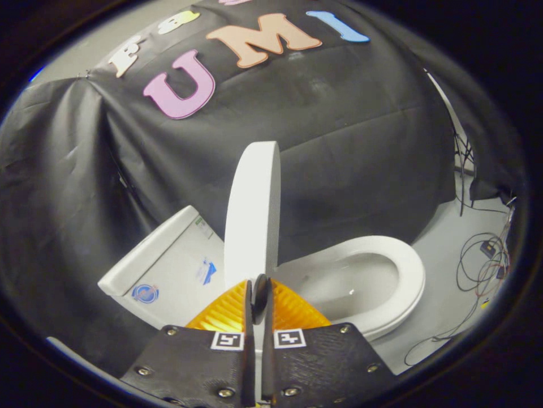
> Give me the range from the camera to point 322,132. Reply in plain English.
About 57.5 cm.
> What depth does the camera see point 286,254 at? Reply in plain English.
The depth is 80.1 cm.
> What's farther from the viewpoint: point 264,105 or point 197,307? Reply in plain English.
Point 264,105 is deeper.
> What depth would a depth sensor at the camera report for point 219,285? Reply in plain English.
Looks like 39.7 cm.
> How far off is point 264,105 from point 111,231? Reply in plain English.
71.7 cm or so.
